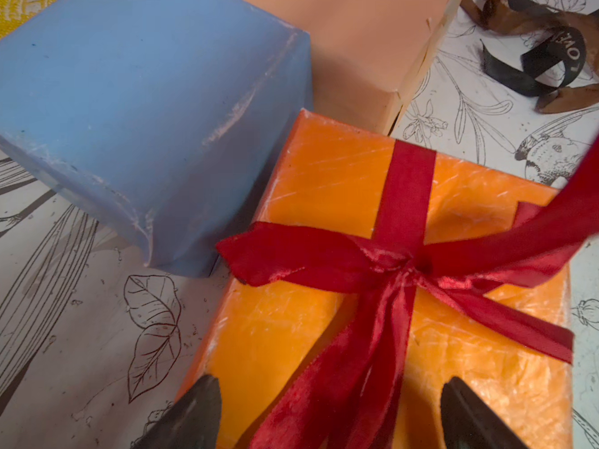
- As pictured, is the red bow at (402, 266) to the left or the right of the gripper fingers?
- right
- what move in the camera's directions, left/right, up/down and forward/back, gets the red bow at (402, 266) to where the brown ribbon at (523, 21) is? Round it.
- 6 inches right / 8 inches up / 7 inches forward
